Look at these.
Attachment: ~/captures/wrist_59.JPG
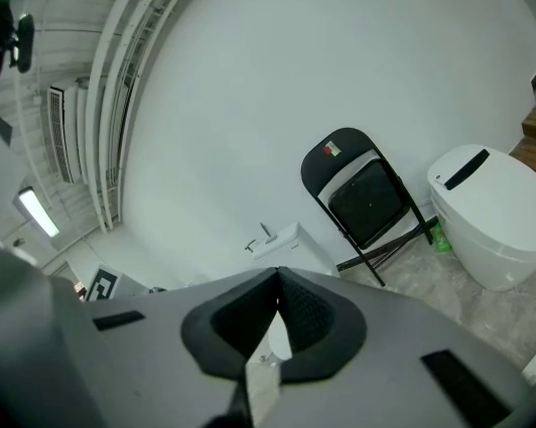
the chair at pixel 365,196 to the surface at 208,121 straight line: 1164 mm
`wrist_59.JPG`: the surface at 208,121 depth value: 954 mm
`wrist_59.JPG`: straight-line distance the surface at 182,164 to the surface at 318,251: 1329 mm
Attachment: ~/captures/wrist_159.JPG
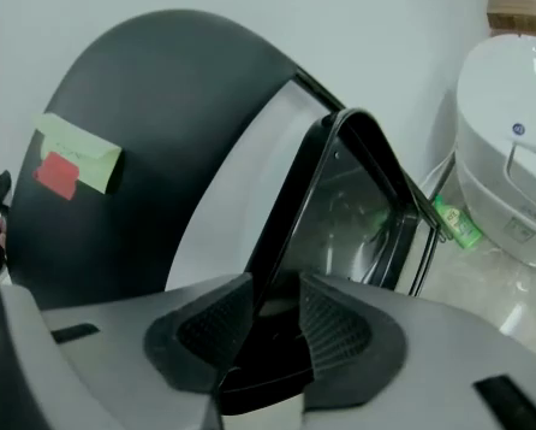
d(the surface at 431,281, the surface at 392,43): 785 mm
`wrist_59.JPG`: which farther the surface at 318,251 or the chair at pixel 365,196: The surface at 318,251
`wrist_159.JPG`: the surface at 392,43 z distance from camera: 214 mm
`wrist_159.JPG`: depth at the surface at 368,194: 307 mm
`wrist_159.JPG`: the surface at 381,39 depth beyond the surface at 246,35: 65 mm
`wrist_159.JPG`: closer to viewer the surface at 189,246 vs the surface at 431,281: The surface at 189,246
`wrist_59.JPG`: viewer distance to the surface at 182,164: 1248 mm
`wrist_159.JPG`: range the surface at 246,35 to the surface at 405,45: 359 mm
